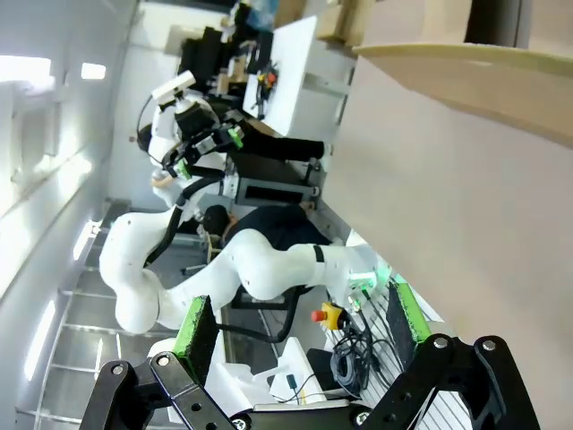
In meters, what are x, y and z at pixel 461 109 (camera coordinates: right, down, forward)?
(0.300, -0.195, 0.487)

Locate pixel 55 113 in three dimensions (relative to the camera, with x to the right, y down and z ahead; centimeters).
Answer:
(-235.0, -110.2, 258.0)

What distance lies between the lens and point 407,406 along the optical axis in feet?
0.24

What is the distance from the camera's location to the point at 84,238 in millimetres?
4376

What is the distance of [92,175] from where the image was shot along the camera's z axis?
4.60 metres

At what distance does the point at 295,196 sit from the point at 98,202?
4.13 meters

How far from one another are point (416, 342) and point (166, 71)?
6161 millimetres

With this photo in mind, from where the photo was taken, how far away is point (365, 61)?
0.78 m

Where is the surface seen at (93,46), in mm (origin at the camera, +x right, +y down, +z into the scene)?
(-2519, -2285, 3272)

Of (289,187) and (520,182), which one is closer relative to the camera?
(520,182)

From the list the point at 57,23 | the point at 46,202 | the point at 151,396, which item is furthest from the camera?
the point at 46,202

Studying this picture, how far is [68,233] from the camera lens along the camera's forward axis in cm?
369.6

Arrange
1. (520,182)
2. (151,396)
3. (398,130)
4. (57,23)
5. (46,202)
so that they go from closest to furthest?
(151,396), (520,182), (398,130), (57,23), (46,202)

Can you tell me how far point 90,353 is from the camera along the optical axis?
299.6cm

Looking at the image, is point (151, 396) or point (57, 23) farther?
point (57, 23)

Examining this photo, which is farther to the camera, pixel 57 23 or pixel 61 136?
pixel 61 136

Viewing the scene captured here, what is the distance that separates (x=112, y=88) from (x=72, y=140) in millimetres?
1932

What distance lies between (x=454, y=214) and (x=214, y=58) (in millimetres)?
4604

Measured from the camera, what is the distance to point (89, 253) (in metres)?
4.24

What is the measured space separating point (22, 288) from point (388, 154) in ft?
10.77

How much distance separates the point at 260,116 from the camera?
190.4 centimetres

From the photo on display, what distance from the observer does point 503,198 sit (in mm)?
410

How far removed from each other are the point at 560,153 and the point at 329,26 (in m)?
2.13
